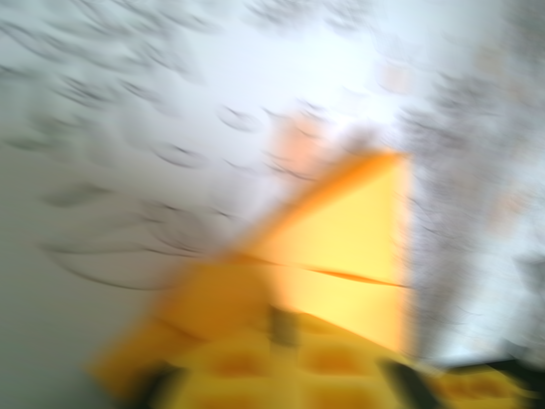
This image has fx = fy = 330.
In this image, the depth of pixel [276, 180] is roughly 8.3 cm.
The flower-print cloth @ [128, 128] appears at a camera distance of 5.7 cm.
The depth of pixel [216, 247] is 7.5 cm.
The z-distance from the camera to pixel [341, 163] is 10.0 cm.
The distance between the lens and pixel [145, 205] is 6.2 cm.
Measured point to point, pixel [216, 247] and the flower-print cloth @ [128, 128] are 3.2 cm apart.
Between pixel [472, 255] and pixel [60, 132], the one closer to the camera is pixel [60, 132].
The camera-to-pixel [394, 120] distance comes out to 11.5 cm.
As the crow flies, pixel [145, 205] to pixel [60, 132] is 1.8 cm.
